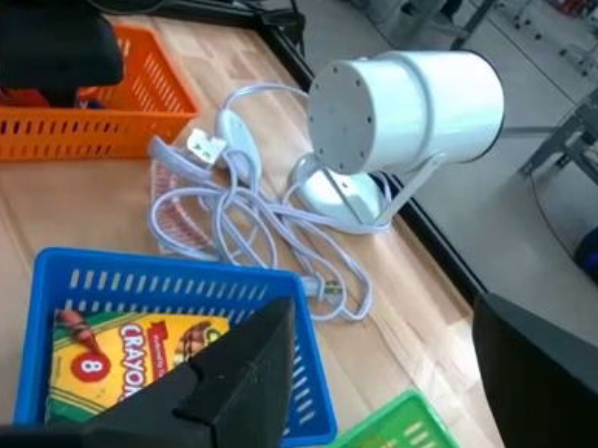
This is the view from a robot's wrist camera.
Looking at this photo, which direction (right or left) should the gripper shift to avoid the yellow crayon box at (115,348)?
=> right
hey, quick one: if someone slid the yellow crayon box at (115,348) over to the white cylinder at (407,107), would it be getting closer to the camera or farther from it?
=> farther
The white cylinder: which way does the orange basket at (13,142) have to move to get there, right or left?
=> right
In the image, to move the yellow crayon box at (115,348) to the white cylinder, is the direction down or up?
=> up
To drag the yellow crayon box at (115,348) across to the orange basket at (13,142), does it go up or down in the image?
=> up
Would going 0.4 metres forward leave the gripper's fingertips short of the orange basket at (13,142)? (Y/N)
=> N
